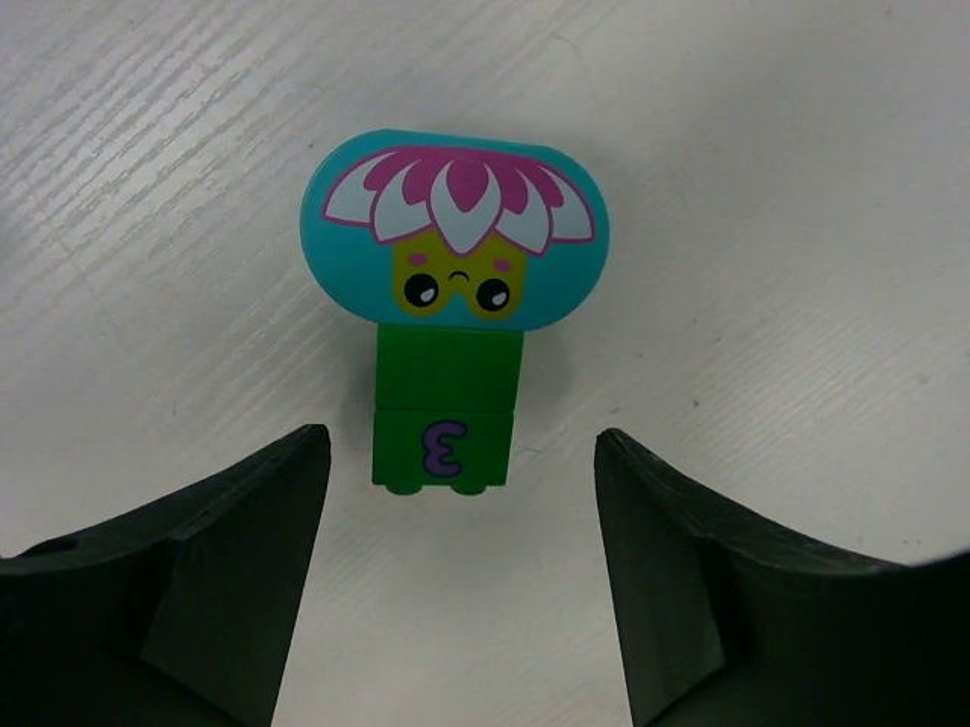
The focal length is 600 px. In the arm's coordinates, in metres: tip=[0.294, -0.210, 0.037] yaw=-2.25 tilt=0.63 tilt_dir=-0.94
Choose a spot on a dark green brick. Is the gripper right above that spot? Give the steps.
Dark green brick: at (447, 418)
Where the gripper would land: (456, 439)
Gap right in the image ≈ -0.004 m
Gap up in the image ≈ 0.011 m
Image right, in the arm's axes = (cos(yaw), sin(yaw)) = (cos(-2.25), sin(-2.25)) = (-0.628, -0.778)
Image up, in the arm's axes = (-sin(yaw), cos(yaw)) = (0.778, -0.628)
Move = gap right · image right + gap up · image up = -0.004 · (-0.628, -0.778) + 0.011 · (0.778, -0.628) = (0.011, -0.004) m
Target = tip + move = (0.294, -0.210) + (0.011, -0.004) = (0.305, -0.214) m
Distance to move = √(0.011² + (-0.004)²) = 0.012 m
Lined up (within 0.02 m)? 0.012 < 0.02, so yes
